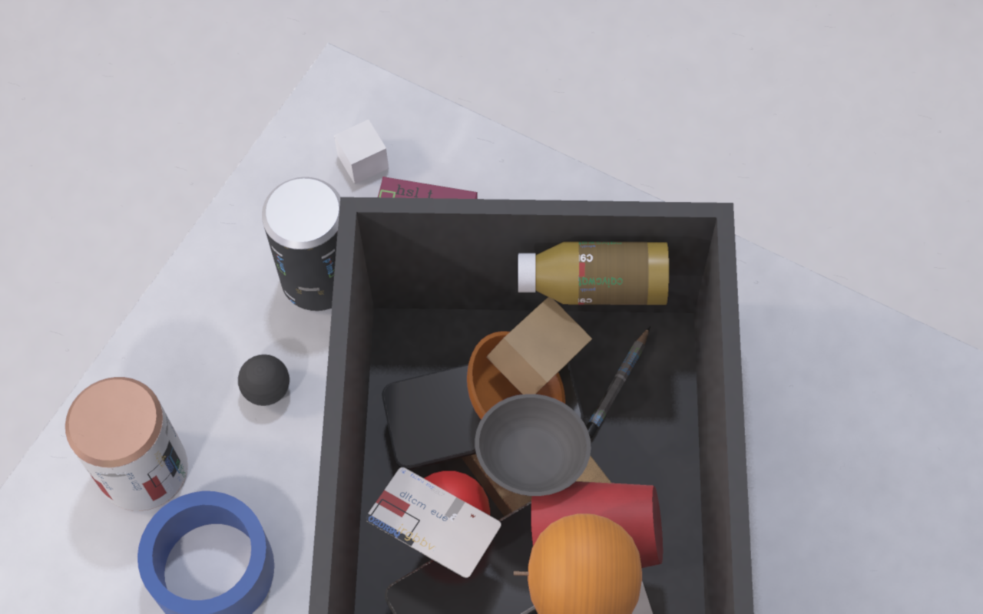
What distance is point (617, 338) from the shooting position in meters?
1.33

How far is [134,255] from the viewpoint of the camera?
228.8 cm

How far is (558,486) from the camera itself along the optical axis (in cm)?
113.3

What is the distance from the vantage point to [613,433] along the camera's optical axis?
1290mm

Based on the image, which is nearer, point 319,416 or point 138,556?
point 138,556

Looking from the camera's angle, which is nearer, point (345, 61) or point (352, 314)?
point (352, 314)

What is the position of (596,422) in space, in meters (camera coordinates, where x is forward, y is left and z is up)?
(1.285, -0.086, -0.095)

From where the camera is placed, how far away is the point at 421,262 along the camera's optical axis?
1.26m

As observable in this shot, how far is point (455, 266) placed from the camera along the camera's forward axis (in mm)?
1271

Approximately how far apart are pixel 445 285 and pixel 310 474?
191 mm

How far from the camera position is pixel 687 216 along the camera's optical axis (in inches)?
46.78

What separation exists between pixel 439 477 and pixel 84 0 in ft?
5.18

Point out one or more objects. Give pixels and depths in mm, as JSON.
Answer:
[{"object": "can", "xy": [127, 443], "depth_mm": 1177}, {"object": "block", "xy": [538, 347], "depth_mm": 1195}]

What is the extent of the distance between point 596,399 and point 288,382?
25.5 centimetres

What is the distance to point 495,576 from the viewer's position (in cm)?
119.1

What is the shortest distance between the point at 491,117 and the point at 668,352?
1.12 metres

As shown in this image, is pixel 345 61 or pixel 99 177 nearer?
pixel 345 61

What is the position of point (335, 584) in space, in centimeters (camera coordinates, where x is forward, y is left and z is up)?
(110.2, 10.9, -19.5)
